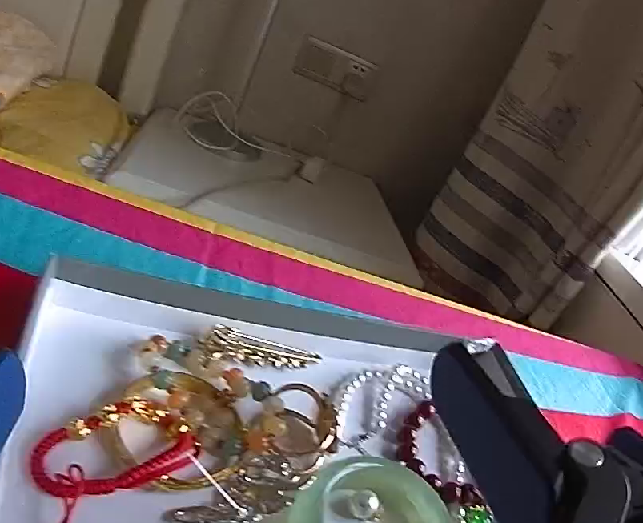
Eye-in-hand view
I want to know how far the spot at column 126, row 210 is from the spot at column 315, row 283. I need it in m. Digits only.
0.146
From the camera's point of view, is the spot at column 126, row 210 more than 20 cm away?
yes
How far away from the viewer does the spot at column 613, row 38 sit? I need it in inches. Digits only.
27.1
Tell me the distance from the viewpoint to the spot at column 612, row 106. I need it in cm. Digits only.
70.6
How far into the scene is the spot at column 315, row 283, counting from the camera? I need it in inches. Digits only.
14.2
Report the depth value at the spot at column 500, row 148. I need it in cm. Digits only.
82.4
